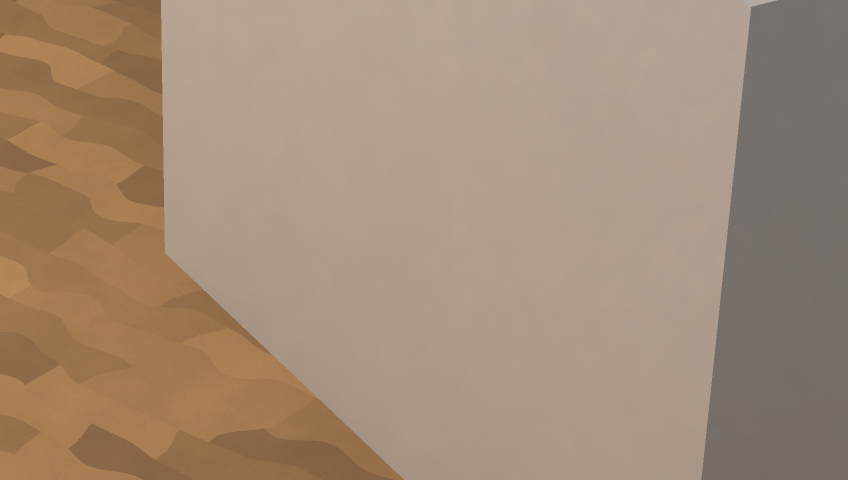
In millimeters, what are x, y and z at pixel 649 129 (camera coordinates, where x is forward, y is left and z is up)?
(674, -57, 28)

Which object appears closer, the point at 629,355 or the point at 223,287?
the point at 629,355

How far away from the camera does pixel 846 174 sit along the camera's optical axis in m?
0.670

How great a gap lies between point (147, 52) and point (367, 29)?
320mm

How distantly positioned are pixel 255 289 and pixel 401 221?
112 millimetres

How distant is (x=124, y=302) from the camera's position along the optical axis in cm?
92.2

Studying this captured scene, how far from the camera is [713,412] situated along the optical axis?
0.683 meters

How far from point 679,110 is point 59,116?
43.1 cm

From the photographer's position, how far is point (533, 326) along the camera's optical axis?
746 millimetres

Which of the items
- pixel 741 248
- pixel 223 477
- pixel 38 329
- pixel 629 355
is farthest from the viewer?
pixel 38 329

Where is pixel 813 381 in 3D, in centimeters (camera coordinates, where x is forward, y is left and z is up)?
(70.0, -10.2, -3.7)

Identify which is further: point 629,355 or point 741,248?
point 629,355

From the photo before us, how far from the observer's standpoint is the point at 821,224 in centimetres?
67.4

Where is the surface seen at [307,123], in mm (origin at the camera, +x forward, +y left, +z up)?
(833, 36, 36)

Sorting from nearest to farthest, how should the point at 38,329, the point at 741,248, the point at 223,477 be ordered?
the point at 741,248 < the point at 223,477 < the point at 38,329

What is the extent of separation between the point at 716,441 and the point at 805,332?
0.036 meters

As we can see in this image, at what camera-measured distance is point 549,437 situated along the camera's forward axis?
754mm

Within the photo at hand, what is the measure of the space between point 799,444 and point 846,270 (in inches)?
2.04

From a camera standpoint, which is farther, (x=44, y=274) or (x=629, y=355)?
(x=44, y=274)

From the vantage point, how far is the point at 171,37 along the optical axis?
90.3cm

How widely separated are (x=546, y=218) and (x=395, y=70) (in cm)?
7.9

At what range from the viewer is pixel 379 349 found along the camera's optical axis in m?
0.829

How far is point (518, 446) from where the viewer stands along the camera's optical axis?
77.0 cm
